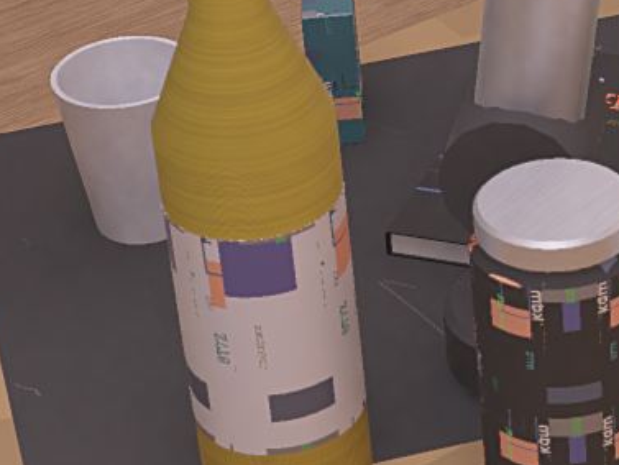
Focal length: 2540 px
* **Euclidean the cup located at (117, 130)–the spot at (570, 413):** 0.3 m
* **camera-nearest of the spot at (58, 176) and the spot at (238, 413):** the spot at (238, 413)
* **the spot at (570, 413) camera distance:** 1.1 m
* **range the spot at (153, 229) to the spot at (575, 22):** 0.3 m
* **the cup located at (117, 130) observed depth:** 1.3 m
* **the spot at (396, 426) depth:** 1.2 m
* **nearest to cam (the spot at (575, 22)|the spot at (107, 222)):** the spot at (575, 22)
